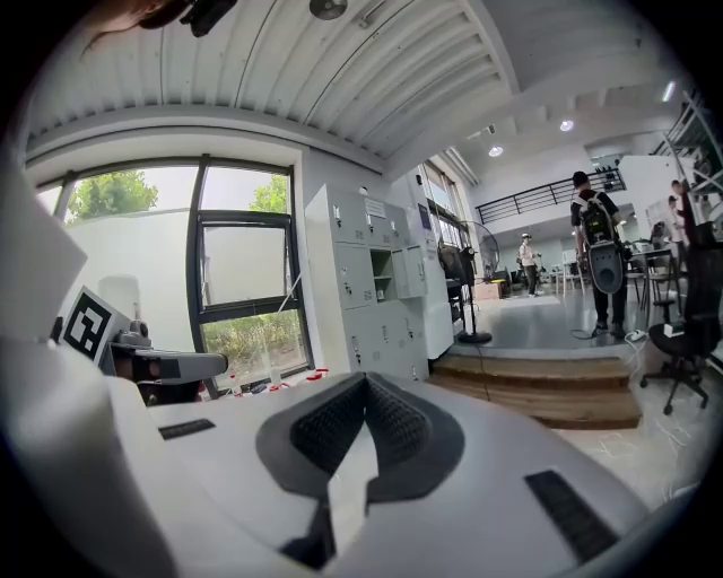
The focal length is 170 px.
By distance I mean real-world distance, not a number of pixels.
| the point at (398, 296) ↔ the point at (263, 296) distance | 1.22 meters |
| range to the point at (263, 296) | 1.45 meters |
| greater camera distance (the point at (398, 296), the point at (345, 241)) | the point at (398, 296) |
| the point at (240, 348) depth estimate | 1.28 meters |
| lens-to-point at (433, 239) distance | 2.96 meters |
| depth of the point at (386, 343) | 1.28 meters |
